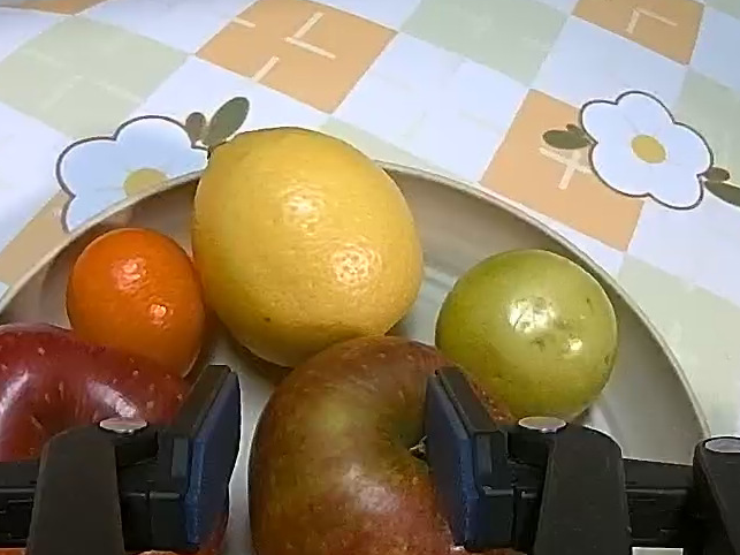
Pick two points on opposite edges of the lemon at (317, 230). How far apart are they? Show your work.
Real size ≈ 5.3 cm
Edge pixels: (198, 275), (404, 199)
Size in pixels = √((404 - 198)² + (275 - 199)²) = 220 px
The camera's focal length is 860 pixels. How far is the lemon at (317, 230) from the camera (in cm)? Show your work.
Depth = focal length · real size / size in pixels = 860 · 5.3 / 220 = 20.7 cm
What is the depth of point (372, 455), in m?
0.146
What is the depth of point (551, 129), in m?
0.305
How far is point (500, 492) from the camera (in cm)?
10.4
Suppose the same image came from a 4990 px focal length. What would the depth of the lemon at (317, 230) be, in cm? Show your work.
Depth = focal length · real size / size in pixels = 4990 · 5.3 / 220 = 120.2 cm
